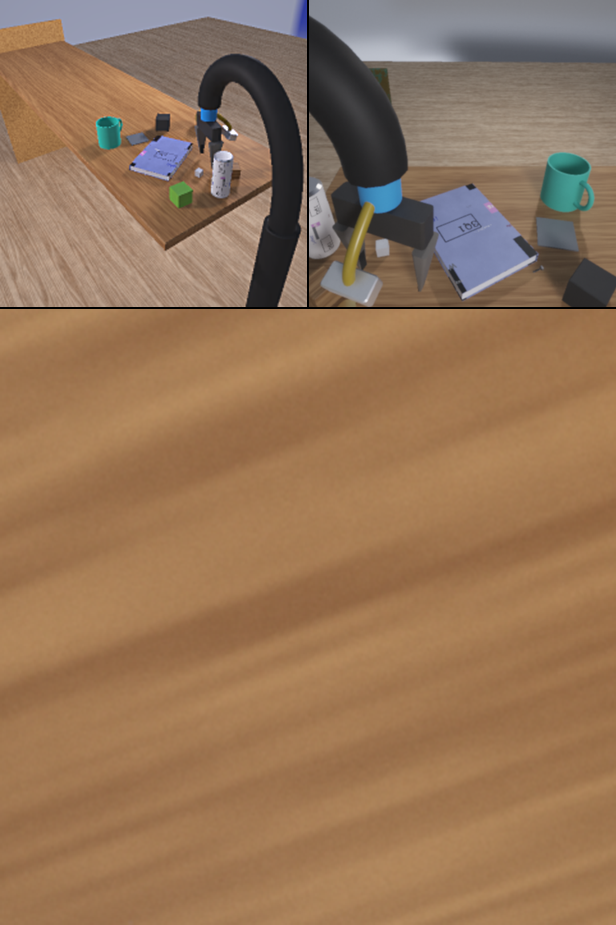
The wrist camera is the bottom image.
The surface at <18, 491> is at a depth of 9.2 cm.
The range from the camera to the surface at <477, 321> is 8.6 cm.
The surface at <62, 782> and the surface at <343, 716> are 2.9 cm apart.
